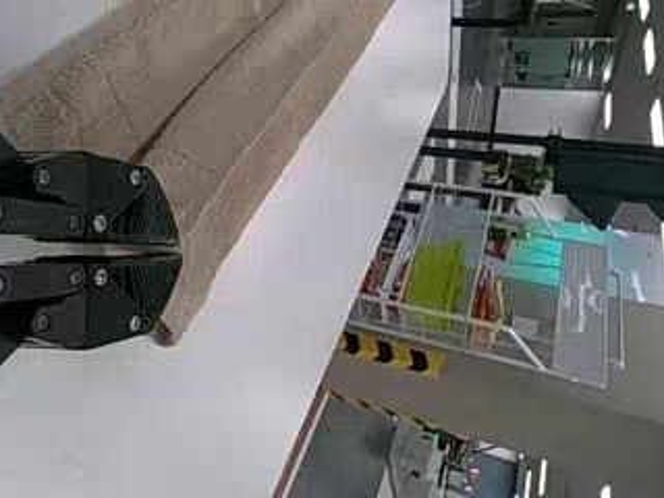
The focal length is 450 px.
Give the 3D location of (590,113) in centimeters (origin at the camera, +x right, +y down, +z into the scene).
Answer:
(551.8, -291.2, 957.4)

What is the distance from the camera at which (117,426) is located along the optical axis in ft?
0.94

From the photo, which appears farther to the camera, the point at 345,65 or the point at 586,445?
the point at 586,445

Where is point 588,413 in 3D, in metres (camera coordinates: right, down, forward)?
(1.214, 0.782, 2.128)

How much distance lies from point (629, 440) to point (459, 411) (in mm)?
826

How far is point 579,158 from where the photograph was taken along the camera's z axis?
215.8cm

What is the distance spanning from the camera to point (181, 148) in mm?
287

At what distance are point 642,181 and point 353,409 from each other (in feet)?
9.92

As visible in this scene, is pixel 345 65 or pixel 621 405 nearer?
pixel 345 65

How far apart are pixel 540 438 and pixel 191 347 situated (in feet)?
8.66

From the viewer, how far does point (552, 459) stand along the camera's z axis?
258.5 cm

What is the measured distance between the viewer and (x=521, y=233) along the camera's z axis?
2060mm

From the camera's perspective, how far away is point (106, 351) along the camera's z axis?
0.27 m

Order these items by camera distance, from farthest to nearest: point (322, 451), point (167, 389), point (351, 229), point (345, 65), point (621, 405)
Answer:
point (322, 451) > point (621, 405) > point (351, 229) > point (345, 65) > point (167, 389)

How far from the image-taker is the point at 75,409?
0.26 meters

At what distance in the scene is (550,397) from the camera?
2.14 meters

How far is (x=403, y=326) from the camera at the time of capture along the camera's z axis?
78.22 inches

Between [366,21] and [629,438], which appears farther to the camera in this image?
[629,438]

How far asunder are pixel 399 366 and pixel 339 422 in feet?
5.29

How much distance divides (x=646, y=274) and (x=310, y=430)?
2332 mm

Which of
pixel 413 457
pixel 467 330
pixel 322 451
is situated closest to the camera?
pixel 467 330

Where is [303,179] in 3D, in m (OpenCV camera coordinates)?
(-0.030, -0.075, 0.482)

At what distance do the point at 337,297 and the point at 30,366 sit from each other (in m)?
0.44
